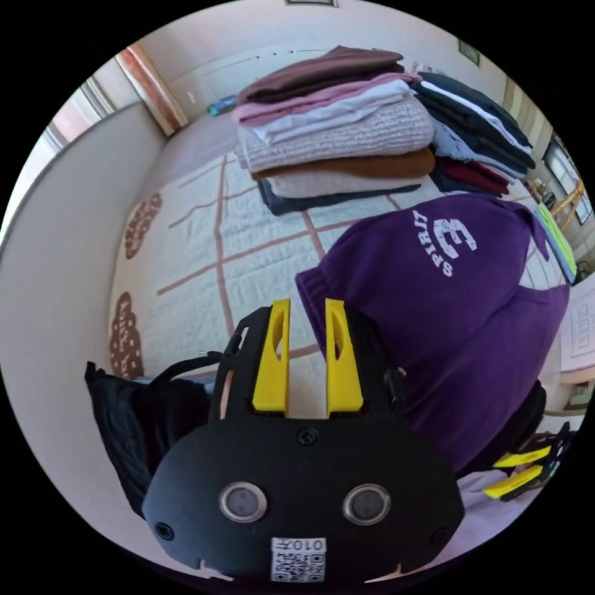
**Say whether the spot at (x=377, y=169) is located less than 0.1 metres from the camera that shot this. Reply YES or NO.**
NO

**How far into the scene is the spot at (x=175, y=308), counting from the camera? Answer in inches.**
13.7

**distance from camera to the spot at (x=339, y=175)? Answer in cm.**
27.3

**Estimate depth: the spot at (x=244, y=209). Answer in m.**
0.391

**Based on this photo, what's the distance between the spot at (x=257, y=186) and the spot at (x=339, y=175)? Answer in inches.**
9.7

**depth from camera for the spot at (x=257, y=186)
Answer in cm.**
40.9

